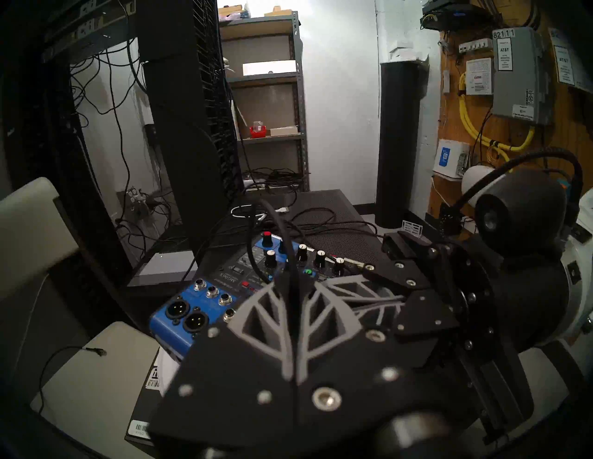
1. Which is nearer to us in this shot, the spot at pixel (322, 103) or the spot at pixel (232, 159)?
The spot at pixel (232, 159) is in front.
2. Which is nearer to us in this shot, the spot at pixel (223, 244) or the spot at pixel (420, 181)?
The spot at pixel (223, 244) is in front.
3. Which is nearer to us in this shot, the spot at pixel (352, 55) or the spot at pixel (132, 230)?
The spot at pixel (132, 230) is in front.
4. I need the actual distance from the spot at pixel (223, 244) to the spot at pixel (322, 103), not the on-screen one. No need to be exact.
Best guess: 1.6 meters.
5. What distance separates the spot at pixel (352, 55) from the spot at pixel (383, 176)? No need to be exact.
The distance is about 0.9 meters.
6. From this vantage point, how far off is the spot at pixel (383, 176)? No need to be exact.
The camera is 1.7 meters from the spot at pixel (383, 176).
